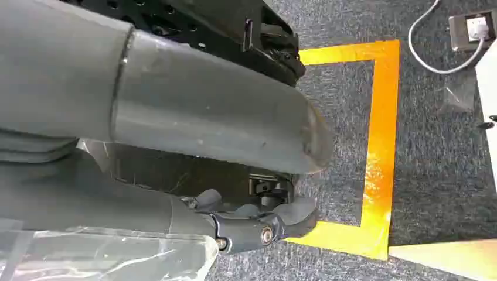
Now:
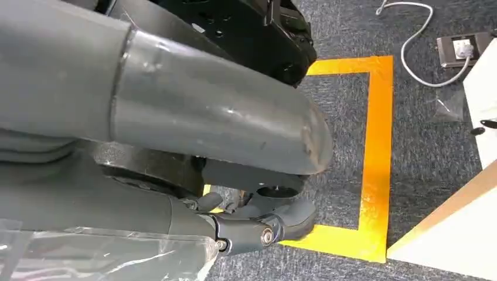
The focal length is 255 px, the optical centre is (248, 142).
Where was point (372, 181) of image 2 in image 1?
[375, 177]
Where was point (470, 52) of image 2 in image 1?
[485, 34]
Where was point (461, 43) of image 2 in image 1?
[476, 21]
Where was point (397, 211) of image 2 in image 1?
[399, 208]
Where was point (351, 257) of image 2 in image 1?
[353, 253]
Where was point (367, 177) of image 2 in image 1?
[370, 172]
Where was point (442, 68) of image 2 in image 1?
[453, 52]
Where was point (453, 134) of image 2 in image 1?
[462, 126]
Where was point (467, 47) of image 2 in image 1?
[482, 27]
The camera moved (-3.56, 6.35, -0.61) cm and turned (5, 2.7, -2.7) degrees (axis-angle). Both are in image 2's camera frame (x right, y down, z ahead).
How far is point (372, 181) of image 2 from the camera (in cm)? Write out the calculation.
In image 1: (375, 177)
Lens distortion: small
With the camera's turn undone = (375, 177) rotated by (-5, -2.7, 2.7) degrees = (360, 205)
Disparity in y = 205 − 181 = 24 px
Pixels from centre = 205 − 142 = 63 px
Depth = (focal length × move down − pixels from centre × move ahead) ÷ disparity = (255 × 6.35 − 63 × (-0.61)) ÷ 24 = (1619.25 − (-38.43)) ÷ 24 = 1657.68 ÷ 24 = 69.1 cm
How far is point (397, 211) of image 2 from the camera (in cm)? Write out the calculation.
In image 1: (399, 208)
Lens distortion: small
With the camera's turn undone = (399, 208) rotated by (-5, -2.7, 2.7) degrees = (383, 237)
Disparity in y = 237 − 211 = 26 px
Pixels from centre = 237 − 142 = 95 px
Depth = (focal length × move down − pixels from centre × move ahead) ÷ disparity = (255 × 6.35 − 95 × (-0.61)) ÷ 26 = (1619.25 − (-57.95)) ÷ 26 = 1677.2 ÷ 26 = 64.5 cm
